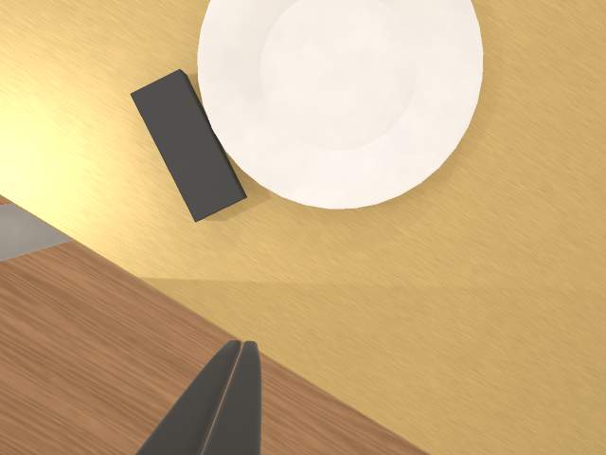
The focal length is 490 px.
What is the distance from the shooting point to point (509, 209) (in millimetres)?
417

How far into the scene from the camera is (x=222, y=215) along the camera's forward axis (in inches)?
16.40

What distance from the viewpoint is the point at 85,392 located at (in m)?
1.313

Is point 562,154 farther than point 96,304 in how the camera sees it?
No

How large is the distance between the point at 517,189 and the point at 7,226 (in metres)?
0.719

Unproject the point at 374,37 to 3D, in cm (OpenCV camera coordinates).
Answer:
(5.8, -15.3, 39.7)

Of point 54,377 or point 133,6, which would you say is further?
point 54,377

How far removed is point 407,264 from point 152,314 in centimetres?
101.3

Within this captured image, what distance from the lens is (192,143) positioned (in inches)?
15.21

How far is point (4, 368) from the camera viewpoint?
1.305 meters

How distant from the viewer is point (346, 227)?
418mm

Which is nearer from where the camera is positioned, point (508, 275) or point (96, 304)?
point (508, 275)

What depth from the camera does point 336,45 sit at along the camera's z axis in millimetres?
398

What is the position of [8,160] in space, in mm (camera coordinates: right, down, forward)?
(-245, -56, 411)

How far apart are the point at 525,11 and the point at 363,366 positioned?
324mm

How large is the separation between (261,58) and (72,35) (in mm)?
155

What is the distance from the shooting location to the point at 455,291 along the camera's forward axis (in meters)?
0.424
